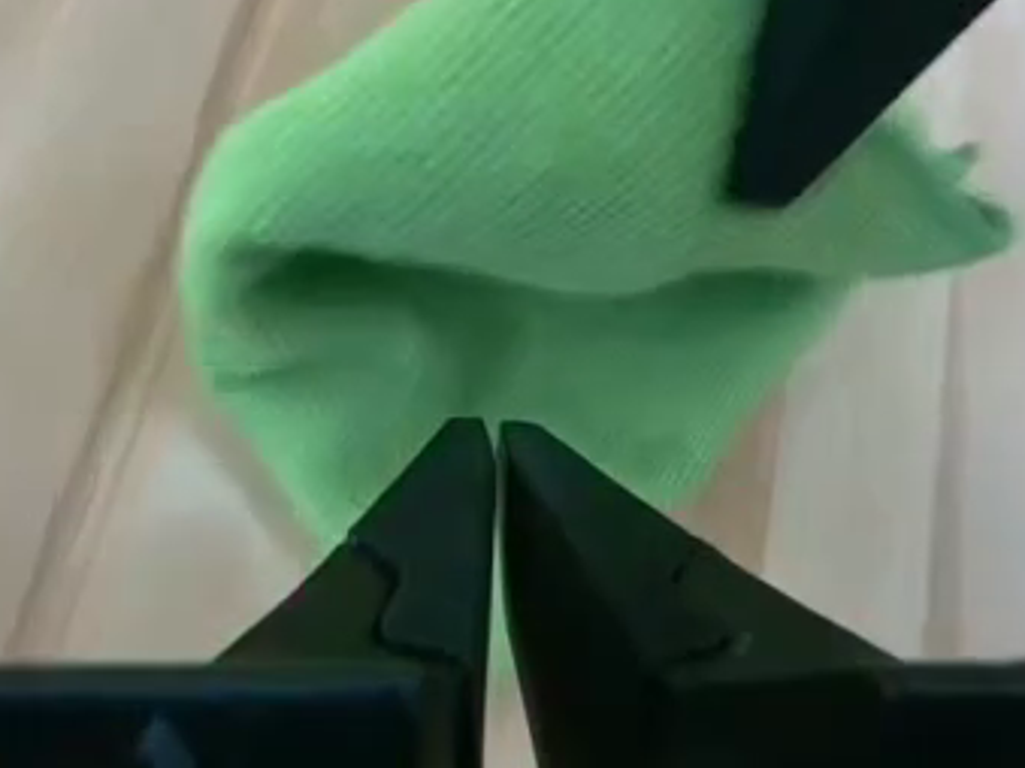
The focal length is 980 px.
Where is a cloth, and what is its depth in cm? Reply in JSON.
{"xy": [473, 252], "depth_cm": 12.6}
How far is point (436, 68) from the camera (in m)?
0.117
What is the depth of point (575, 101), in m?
0.118
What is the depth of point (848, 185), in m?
0.133
